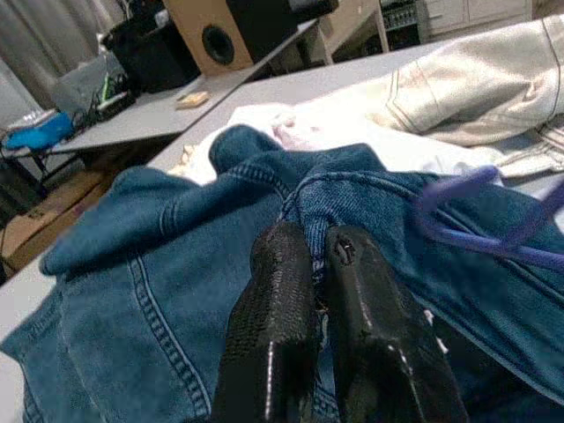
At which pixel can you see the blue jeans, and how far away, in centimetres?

(176, 291), 19.1 cm

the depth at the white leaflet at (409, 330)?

Can't see any white leaflet

